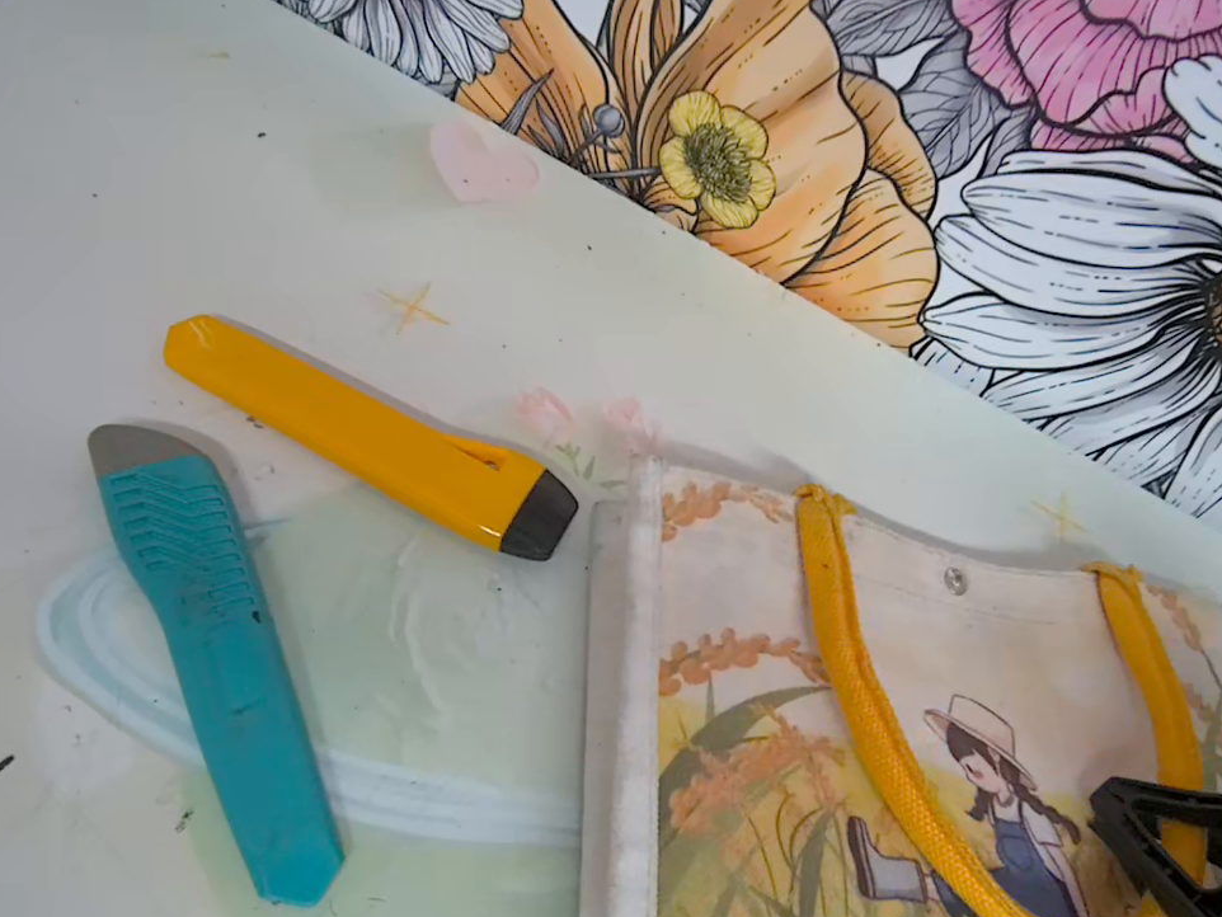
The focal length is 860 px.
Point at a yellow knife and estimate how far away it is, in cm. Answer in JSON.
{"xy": [362, 436], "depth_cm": 30.1}
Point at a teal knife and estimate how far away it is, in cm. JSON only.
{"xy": [217, 664], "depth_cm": 25.1}
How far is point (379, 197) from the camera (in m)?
0.37
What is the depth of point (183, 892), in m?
0.24
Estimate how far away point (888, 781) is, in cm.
28.7
